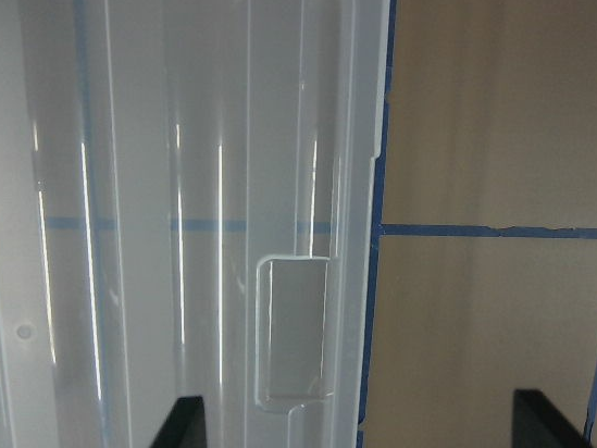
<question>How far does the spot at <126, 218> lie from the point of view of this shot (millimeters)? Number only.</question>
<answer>428</answer>
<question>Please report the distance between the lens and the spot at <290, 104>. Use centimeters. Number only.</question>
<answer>41.1</answer>
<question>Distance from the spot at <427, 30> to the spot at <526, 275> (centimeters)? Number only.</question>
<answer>23.9</answer>
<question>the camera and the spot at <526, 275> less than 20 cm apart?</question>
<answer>No.</answer>
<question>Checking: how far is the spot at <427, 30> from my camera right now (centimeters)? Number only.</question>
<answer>40.1</answer>
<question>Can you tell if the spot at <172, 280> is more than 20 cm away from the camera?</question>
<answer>Yes.</answer>
